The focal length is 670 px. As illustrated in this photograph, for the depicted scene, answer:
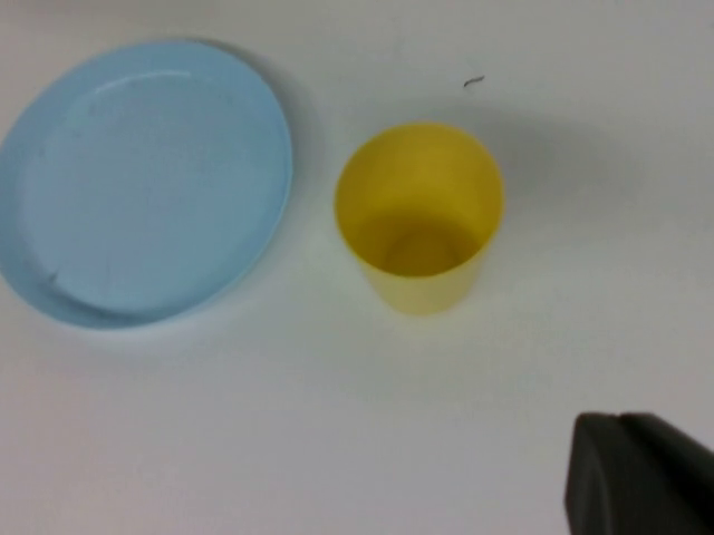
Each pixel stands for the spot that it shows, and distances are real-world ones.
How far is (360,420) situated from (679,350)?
0.567ft

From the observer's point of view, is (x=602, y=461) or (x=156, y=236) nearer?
(x=602, y=461)

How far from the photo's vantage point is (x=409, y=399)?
0.369 m

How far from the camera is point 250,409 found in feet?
1.242

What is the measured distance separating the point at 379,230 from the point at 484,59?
14.4 cm

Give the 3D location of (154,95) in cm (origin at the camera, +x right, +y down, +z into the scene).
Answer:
(-13.0, -12.1, 45.5)

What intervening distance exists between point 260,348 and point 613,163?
233 mm

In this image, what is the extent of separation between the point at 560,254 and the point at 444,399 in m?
0.106

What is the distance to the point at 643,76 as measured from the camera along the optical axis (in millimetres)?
414

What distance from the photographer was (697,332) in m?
0.360

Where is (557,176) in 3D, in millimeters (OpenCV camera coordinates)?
(124, -58, 400)

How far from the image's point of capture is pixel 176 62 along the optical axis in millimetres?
458

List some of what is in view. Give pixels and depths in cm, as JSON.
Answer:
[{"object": "cup", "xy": [418, 213], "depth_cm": 38.5}]

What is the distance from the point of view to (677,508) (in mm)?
83

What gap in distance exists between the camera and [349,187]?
1.074 ft

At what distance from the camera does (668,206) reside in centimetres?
38.5

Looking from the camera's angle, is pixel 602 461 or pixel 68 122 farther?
pixel 68 122
